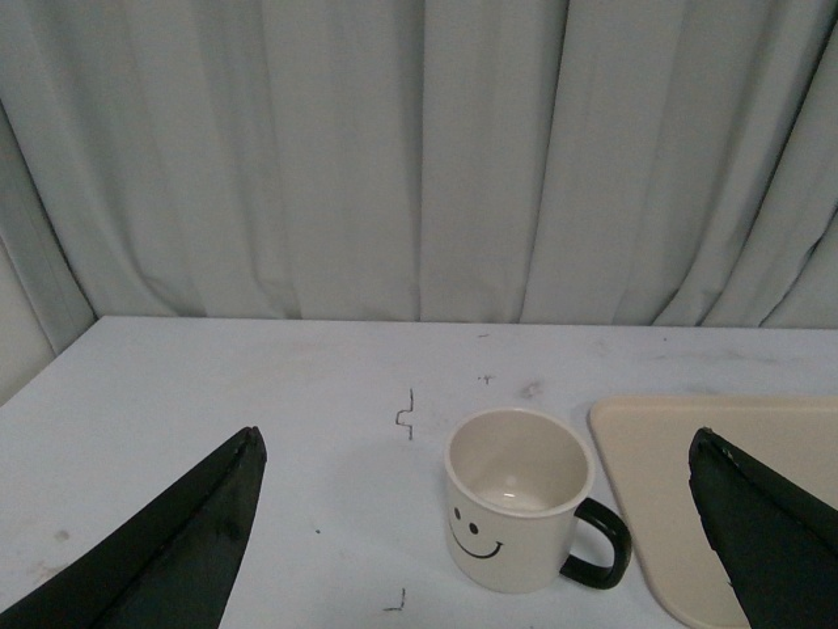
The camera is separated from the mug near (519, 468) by 40 cm.
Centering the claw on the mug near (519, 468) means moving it 7 cm to the right and 22 cm down.
